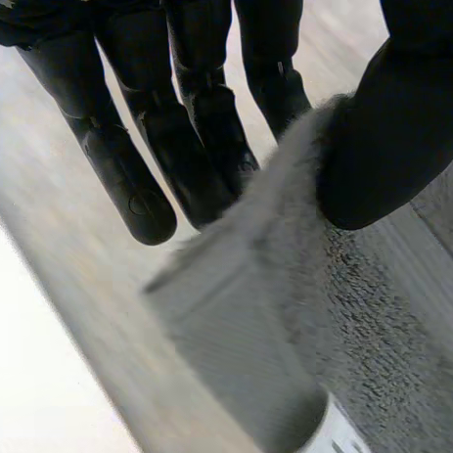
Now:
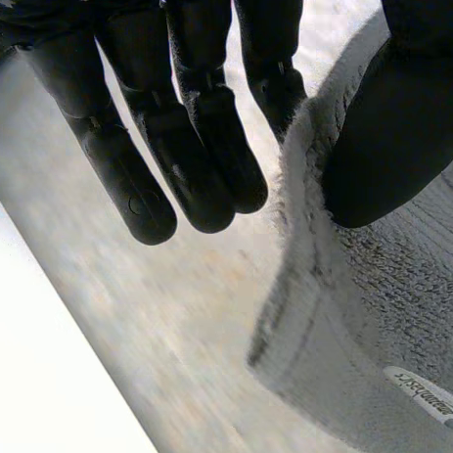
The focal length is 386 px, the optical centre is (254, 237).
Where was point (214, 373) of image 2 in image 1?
[81, 183]
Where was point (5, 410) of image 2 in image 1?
out of view
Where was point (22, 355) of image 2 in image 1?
out of view
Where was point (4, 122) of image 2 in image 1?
out of view
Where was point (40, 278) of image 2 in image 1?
out of view
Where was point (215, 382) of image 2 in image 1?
[81, 191]
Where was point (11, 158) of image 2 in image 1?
out of view
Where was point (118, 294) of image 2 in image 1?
out of view
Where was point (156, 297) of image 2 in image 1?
[30, 103]
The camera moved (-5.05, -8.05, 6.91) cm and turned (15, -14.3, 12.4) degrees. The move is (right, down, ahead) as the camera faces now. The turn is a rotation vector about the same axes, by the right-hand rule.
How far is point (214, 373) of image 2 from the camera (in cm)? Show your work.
Match in image 1: (81, 183)
Lens distortion: small
Without the rotation = (81, 183) rotated by (-15, 14.3, -12.4) degrees = (190, 311)
Shift in y = 311 - 373 = -62 px
Pixels from centre = 311 - 237 = 74 px
Depth = (focal length * move down - pixels from centre * move ahead) / shift = (386 * (-8.05) - 74 * 6.91) / (-62) = (-3107.3 - 511.34) / (-62) = -3618.64 / (-62) = 58.4 cm
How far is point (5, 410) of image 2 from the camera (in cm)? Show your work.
Match in image 1: out of view, so can't triangulate
Estimated depth: about 47.6 cm
